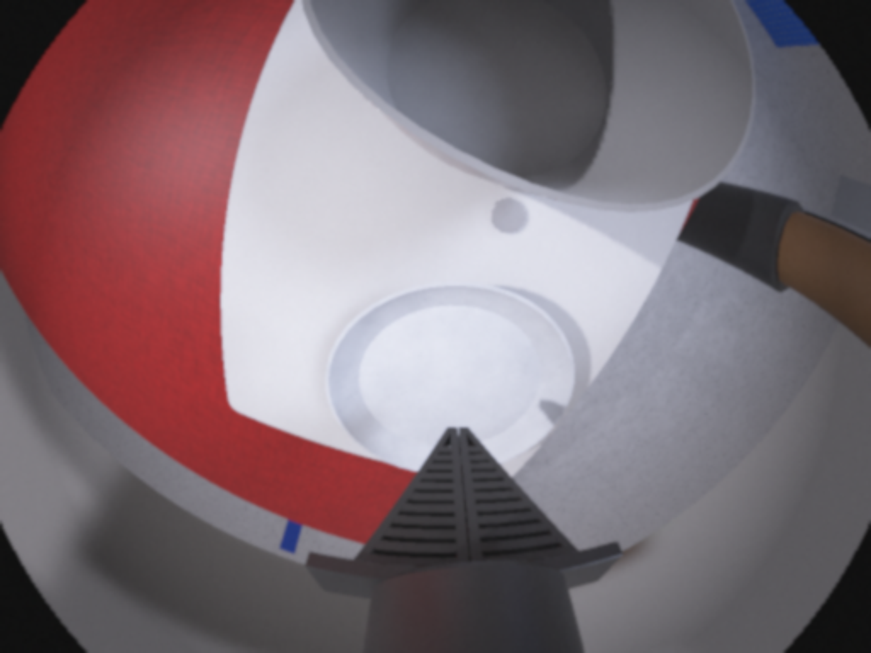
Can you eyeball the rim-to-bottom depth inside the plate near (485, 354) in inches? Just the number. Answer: 0.5
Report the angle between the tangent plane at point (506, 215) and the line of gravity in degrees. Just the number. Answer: 90
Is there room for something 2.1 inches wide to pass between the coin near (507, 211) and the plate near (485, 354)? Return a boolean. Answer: False
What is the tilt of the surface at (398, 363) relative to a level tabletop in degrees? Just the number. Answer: 0
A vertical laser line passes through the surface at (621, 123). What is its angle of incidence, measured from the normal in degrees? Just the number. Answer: 86
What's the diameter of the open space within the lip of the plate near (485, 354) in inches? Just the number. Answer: 6.2
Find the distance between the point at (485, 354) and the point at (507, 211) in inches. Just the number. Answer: 3.4
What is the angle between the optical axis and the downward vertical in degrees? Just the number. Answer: 28
